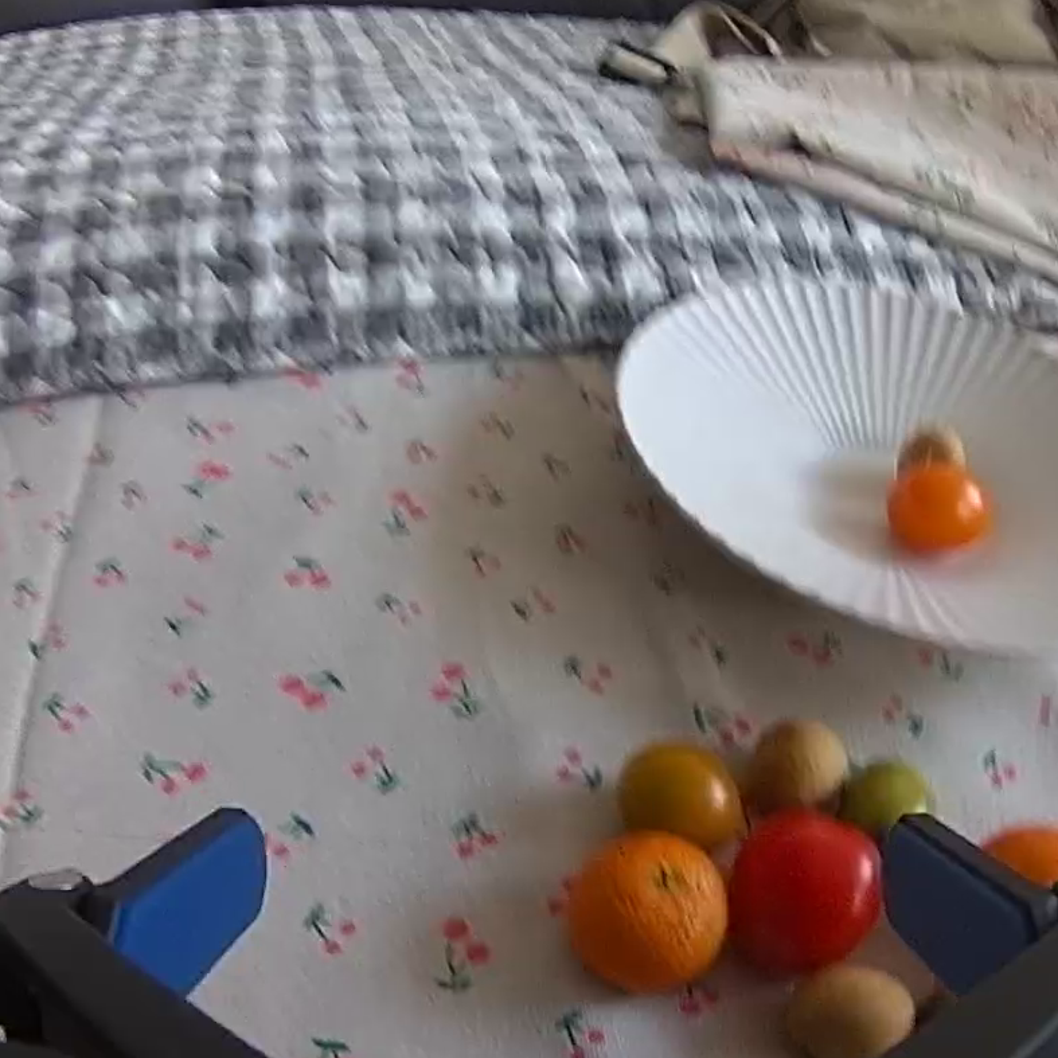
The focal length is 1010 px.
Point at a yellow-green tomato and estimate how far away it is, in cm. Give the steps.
Position in the image: (679, 793)
Opposite edges: (618, 777), (742, 809)
Apparent span = sqrt((742 - 618)^2 + (809 - 777)^2) = 128 px
Physical span ≈ 3.2 cm
Depth = focal length * physical span / apparent span = 1010 * 3.2 / 128 = 25.2 cm
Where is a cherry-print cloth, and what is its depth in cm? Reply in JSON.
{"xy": [51, 625], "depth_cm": 29.1}
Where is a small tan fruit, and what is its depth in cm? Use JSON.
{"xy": [932, 451], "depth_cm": 34.8}
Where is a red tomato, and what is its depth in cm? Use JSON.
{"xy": [804, 890], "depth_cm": 21.9}
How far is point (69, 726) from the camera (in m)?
0.26
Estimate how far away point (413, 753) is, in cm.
27.0
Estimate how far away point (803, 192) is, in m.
0.46
